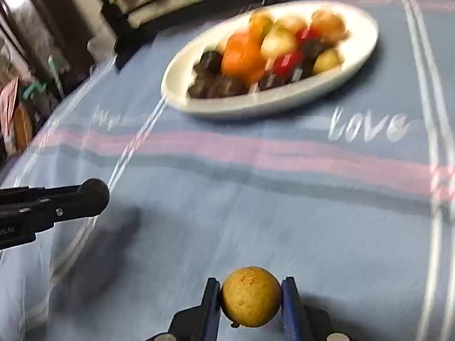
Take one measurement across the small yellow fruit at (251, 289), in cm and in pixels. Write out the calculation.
Real size: about 2.6 cm
Endpoints: (251, 266), (251, 327)
Apparent size = 327 - 266 = 61 px
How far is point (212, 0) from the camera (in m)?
0.420
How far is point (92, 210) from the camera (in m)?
0.194
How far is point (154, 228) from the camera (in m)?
0.231
